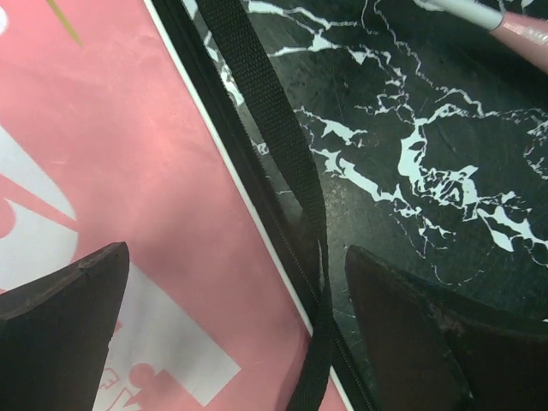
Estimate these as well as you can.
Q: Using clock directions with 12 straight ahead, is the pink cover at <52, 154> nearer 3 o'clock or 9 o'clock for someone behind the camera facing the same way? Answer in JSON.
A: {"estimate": "9 o'clock"}
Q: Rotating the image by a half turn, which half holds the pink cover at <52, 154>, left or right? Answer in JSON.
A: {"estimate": "right"}
